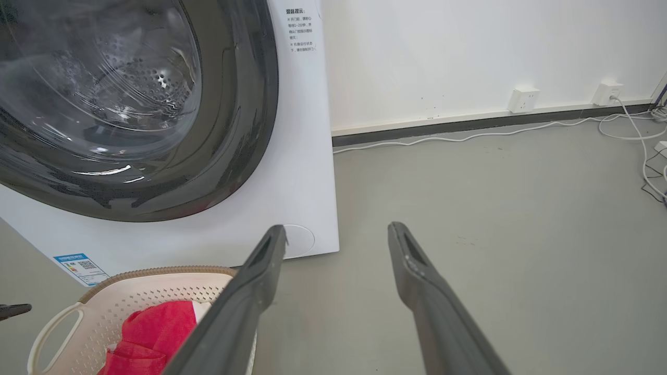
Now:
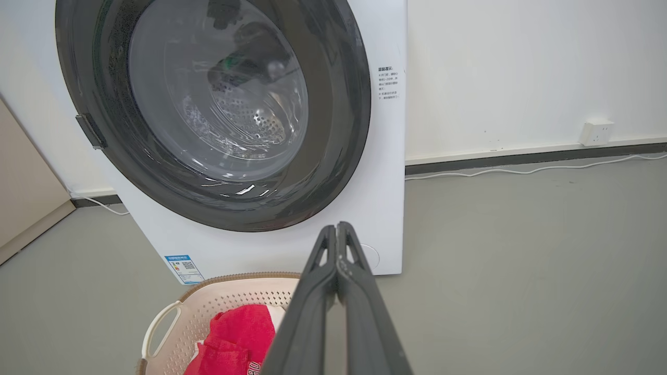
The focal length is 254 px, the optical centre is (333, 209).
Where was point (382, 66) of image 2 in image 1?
[290, 8]
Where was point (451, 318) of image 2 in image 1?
[388, 292]
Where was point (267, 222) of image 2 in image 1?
[170, 208]
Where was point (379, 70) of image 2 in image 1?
[287, 12]
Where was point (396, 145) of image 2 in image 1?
[318, 109]
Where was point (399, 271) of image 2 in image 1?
[336, 249]
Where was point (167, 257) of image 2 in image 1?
[56, 258]
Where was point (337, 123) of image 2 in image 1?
[238, 80]
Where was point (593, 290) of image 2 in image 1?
[517, 252]
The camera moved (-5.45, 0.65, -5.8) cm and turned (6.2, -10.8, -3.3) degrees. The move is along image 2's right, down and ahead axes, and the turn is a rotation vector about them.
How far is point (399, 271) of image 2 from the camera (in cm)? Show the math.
Match in image 1: (336, 249)
Lens distortion: small
Without the rotation = (336, 249) rotated by (-6.2, 10.8, 3.3) degrees = (382, 280)
Parallax in x = 382 - 399 = -17 px
Pixels from centre = 382 - 333 = 49 px
Depth = (focal length * move right - pixels from centre * move ahead) / parallax = (254 * (-5.45) - 49 * (-5.8)) / (-17) = (-1384.3 - (-284.2)) / (-17) = -1100.1 / (-17) = 64.7 cm
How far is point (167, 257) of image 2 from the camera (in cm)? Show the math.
Match in image 1: (56, 258)
Lens distortion: too large to triangulate
Depth ≈ 65.7 cm
